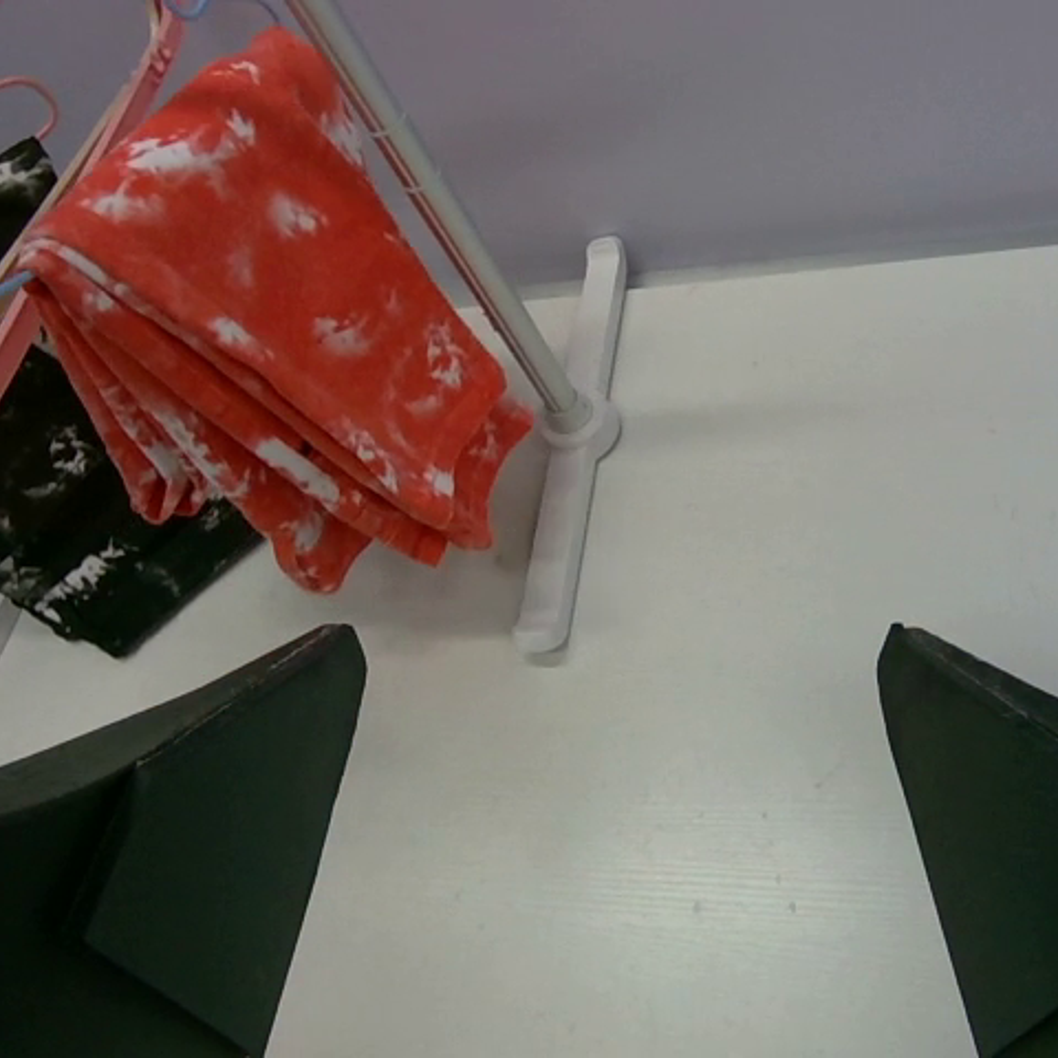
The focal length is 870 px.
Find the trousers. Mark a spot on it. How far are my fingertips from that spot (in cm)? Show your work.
Where the fingertips would meet: pixel (613, 647), depth ~ 14.9 cm
Trousers: pixel (270, 265), depth ~ 43.4 cm
Ahead = object depth - fingertip depth = 43.4 - 14.9 = 28.5 cm
Right of the fingertips ~ -17.3 cm
Down from the fingertips ~ -15.1 cm
Distance = sqrt(ahead**2 + right**2 + down**2) = sqrt(28.5**2 + (-17.3)**2 + (-15.1)**2) = 36.6 cm
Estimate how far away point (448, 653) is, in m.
0.61
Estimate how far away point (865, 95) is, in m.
0.59
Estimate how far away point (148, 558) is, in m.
0.69
